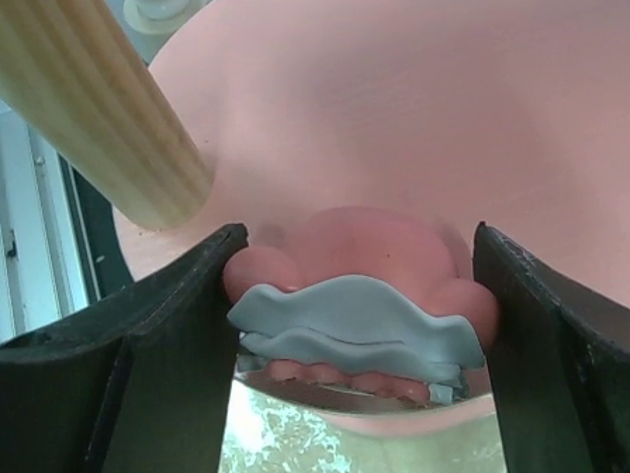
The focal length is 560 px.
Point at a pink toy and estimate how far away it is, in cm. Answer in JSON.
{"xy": [386, 247], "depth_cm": 11.9}
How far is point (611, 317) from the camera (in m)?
0.082
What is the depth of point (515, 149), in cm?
17.9
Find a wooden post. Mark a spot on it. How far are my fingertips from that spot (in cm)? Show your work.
Where the fingertips would meet: at (361, 231), depth ~ 14.9 cm
Wooden post: at (41, 40), depth ~ 10.4 cm
Forward = object depth - fingertip depth = 10.4 - 14.9 = -4.5 cm
Right of the fingertips ~ -6.0 cm
Down from the fingertips ~ -4.2 cm
Straight-line distance = sqrt(forward**2 + right**2 + down**2) = sqrt((-4.5)**2 + (-6.0)**2 + (-4.2)**2) = 8.6 cm
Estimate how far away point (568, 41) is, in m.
0.198
